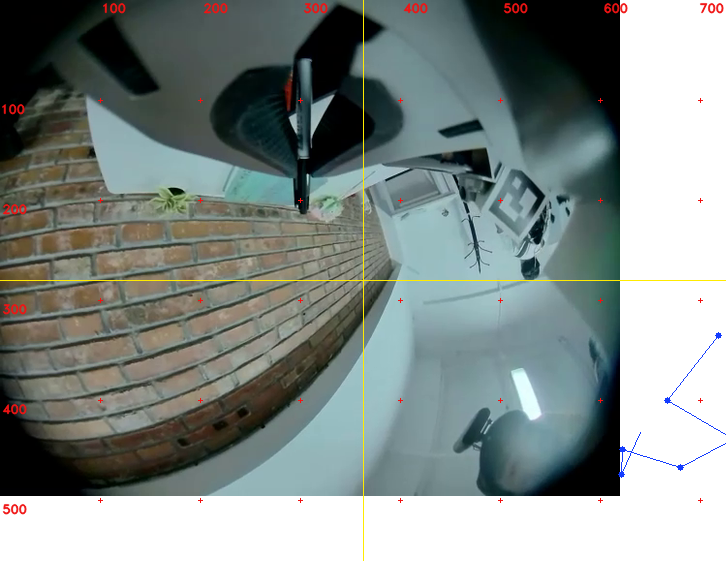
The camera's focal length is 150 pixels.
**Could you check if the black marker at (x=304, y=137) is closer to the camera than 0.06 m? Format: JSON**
{"estimate": false}

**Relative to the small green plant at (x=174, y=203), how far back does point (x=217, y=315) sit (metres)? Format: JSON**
{"estimate_m": 0.088}

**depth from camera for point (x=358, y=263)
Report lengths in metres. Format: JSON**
{"estimate_m": 1.040}

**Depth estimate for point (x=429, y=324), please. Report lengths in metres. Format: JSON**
{"estimate_m": 1.769}

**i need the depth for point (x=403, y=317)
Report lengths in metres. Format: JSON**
{"estimate_m": 1.334}

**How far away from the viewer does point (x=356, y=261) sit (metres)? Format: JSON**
{"estimate_m": 1.009}

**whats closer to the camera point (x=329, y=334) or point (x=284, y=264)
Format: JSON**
{"estimate": "point (x=284, y=264)"}

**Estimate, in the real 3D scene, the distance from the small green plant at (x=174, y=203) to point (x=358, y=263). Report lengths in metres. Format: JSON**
{"estimate_m": 1.067}

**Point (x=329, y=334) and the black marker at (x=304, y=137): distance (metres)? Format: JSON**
{"estimate_m": 0.724}

